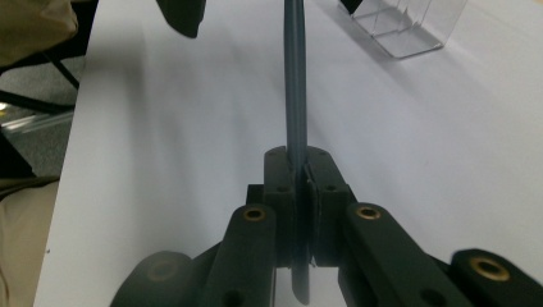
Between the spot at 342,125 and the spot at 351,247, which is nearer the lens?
spot at 351,247
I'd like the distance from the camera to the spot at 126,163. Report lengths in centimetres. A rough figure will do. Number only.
22
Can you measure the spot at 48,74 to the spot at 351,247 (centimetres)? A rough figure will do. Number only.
194
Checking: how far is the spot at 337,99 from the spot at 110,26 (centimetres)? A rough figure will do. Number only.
31
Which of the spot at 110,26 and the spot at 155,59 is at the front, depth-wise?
spot at 155,59
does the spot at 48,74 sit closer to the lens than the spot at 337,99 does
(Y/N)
N
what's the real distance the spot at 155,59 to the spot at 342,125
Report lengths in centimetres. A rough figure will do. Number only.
21
